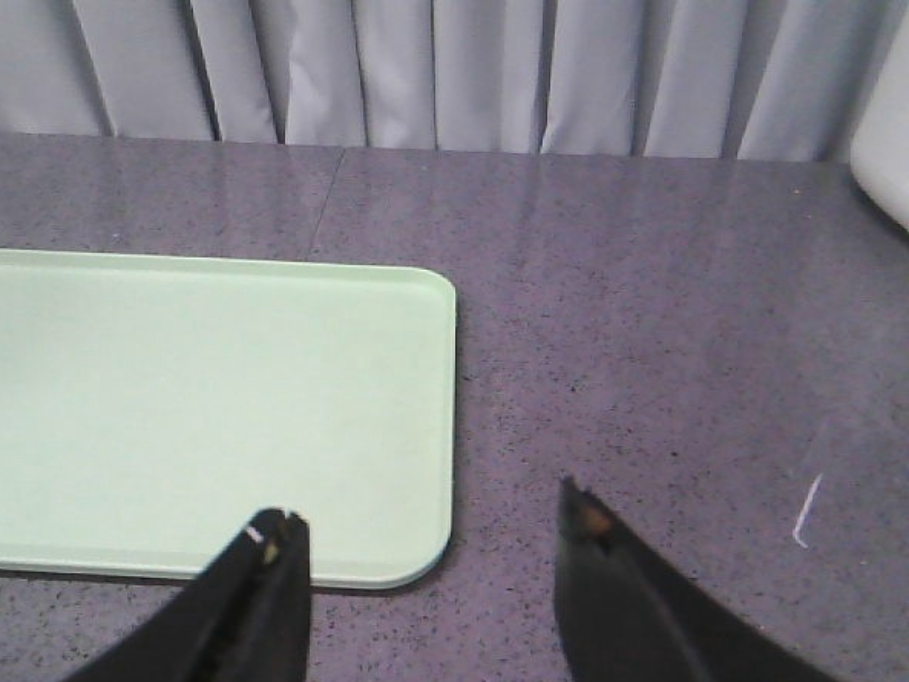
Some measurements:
### Figure out the distance from the fingertips to the tray at pixel column 127, row 402. Report lengths in inches. A rough figure will do. Tell me briefly.
The gap is 14 in.

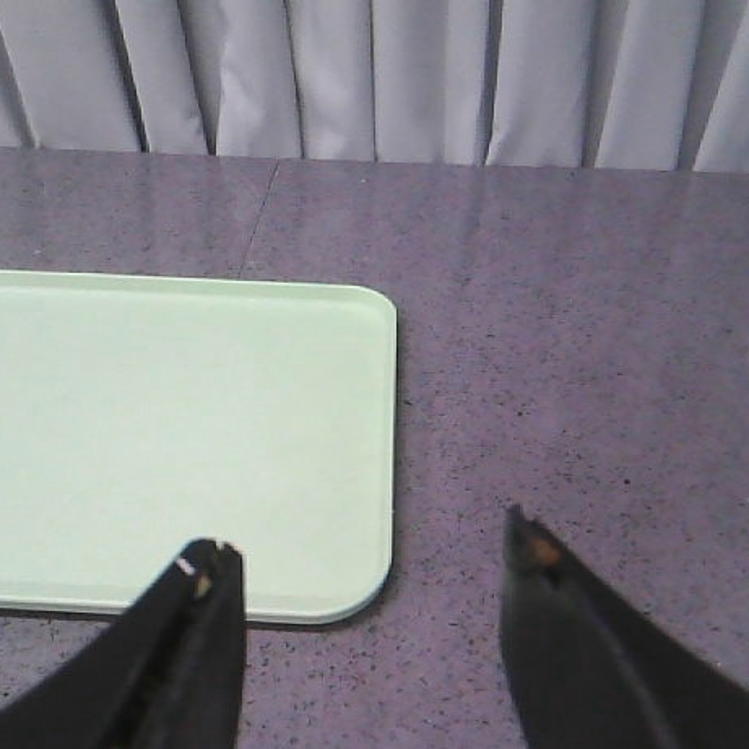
### Figure out the distance from the fingertips to the tray at pixel column 44, row 429. Report lengths in inches. A rough figure will do. Tell me briefly.
The gap is 14 in.

